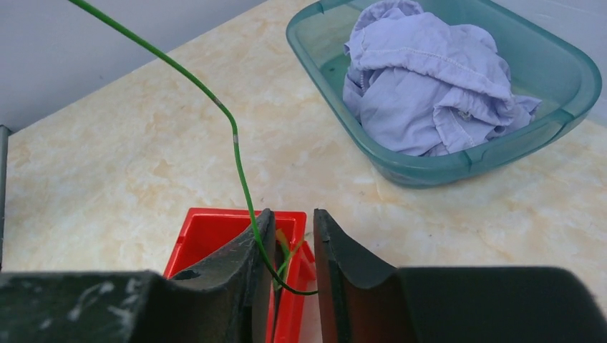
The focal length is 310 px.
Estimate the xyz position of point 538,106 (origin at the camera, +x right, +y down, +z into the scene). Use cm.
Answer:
(26.9, -7.7, 35.0)

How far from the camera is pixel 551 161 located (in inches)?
13.37

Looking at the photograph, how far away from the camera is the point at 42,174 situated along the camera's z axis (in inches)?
20.18

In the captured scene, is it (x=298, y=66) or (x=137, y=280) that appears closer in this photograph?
(x=137, y=280)

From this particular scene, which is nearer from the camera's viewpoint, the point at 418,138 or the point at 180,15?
the point at 418,138

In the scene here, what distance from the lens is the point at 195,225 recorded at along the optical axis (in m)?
0.296

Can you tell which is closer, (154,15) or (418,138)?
(418,138)

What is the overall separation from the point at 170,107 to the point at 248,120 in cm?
16.8

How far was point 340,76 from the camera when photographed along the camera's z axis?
0.497m

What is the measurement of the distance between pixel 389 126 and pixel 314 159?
0.106m

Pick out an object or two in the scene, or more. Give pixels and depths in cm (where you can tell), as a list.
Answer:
- red bin (207, 236): 30.7 cm
- cables (235, 150)

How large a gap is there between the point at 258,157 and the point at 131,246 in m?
0.198

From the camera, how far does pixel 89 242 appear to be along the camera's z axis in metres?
0.407

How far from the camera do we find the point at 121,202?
0.437 meters

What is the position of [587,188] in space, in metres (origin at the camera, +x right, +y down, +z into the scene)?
(0.291, 0.015, 0.314)

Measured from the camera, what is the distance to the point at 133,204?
0.431m

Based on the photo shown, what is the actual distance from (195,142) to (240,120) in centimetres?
7.7

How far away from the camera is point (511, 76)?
0.376 meters
